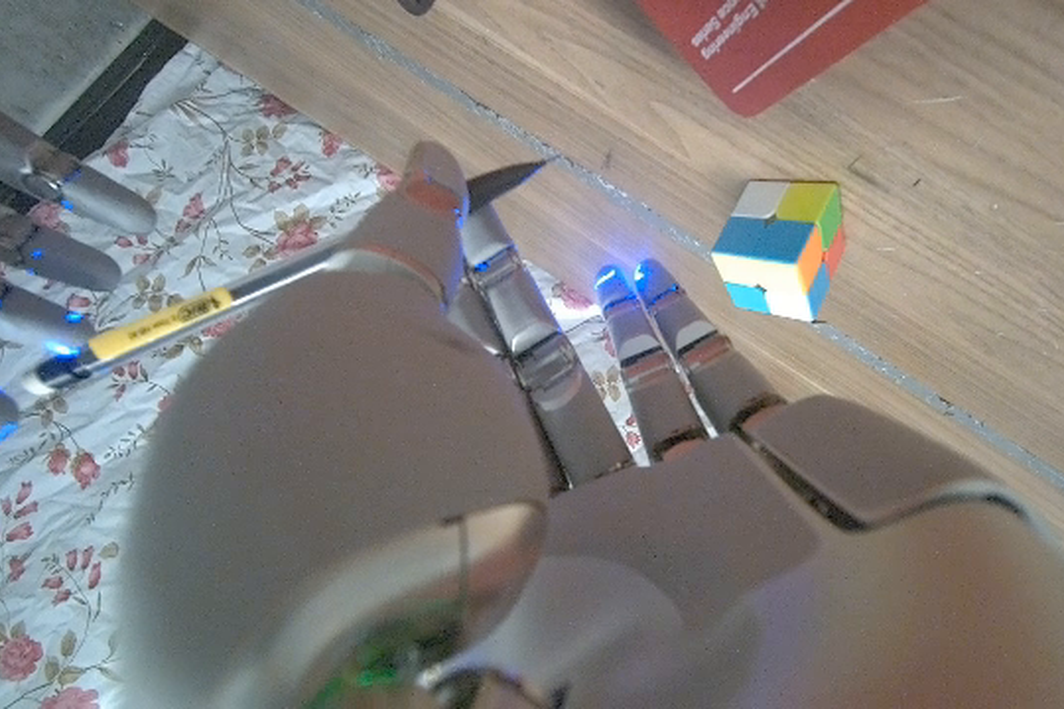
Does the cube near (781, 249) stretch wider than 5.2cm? yes
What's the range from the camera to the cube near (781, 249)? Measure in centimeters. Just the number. 22.3
